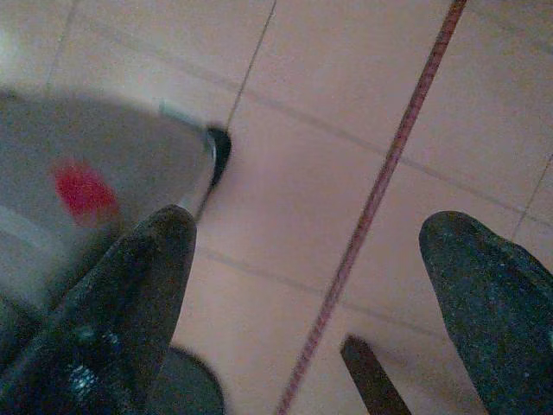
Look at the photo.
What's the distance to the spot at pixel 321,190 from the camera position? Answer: 25.5 inches.
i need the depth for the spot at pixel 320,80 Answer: 24.1 inches.
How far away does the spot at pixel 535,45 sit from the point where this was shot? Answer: 24.7 inches.
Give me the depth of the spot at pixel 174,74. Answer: 23.3 inches.
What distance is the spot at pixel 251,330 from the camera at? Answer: 26.8 inches.
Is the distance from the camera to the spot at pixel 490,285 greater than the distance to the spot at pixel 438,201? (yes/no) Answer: No.
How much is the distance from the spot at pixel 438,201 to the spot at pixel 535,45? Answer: 12.7 inches.
